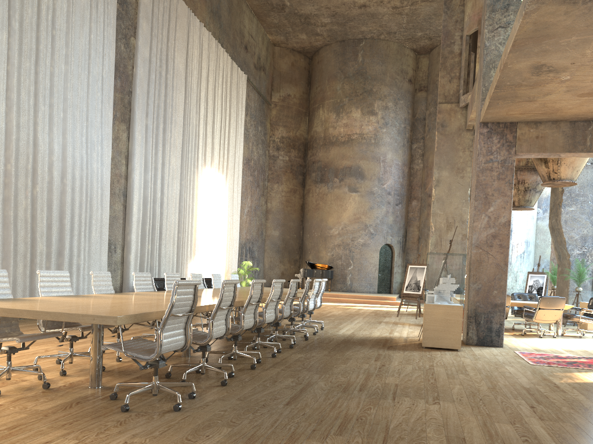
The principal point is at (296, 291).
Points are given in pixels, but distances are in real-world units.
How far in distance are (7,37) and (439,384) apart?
29.2 ft

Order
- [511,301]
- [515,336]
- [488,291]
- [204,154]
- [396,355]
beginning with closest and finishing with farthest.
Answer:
[396,355] < [488,291] < [515,336] < [511,301] < [204,154]

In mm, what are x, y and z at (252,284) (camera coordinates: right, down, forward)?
(-497, -67, 5705)

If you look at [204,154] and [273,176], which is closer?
[204,154]

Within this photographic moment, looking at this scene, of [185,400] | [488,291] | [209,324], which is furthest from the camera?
[488,291]

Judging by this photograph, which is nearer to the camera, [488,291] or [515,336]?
[488,291]

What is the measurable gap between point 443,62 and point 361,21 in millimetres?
6947

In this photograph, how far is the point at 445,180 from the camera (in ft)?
51.1

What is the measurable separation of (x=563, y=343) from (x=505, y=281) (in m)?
2.33

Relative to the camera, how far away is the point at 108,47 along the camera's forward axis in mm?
11215

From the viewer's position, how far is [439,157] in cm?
1558

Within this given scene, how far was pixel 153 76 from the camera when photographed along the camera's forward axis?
13083 millimetres

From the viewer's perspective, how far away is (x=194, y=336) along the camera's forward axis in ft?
16.5

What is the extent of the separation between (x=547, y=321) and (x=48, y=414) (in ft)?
32.7

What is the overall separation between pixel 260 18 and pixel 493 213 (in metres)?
16.6

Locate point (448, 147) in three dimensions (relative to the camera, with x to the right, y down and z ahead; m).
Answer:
(4.64, -4.39, 15.52)

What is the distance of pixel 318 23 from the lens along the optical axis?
21304 mm

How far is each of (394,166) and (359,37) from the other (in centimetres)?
580

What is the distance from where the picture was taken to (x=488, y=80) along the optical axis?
8.71 meters

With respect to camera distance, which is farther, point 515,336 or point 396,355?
point 515,336

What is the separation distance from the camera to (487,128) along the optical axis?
8.72 m

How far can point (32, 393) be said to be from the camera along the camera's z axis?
4263 mm

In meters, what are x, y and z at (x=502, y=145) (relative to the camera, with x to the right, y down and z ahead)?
(3.52, -2.48, 8.68)
